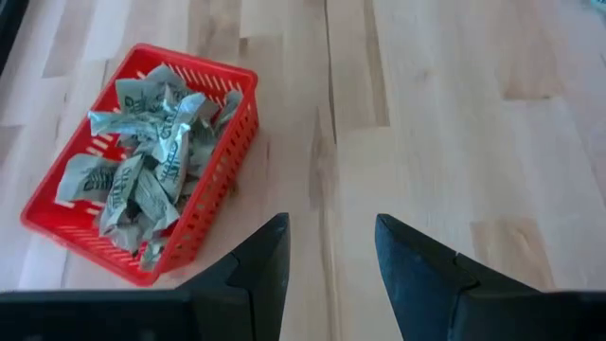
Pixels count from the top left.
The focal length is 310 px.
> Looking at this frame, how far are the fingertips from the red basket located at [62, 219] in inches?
8.3
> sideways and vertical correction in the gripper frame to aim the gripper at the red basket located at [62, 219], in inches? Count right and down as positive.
(-7.2, 1.9)
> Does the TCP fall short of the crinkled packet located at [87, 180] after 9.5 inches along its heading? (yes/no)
no
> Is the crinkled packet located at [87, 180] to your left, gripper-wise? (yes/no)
yes
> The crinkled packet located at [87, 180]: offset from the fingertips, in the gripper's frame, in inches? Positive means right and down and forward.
(-6.4, 0.8, 3.9)
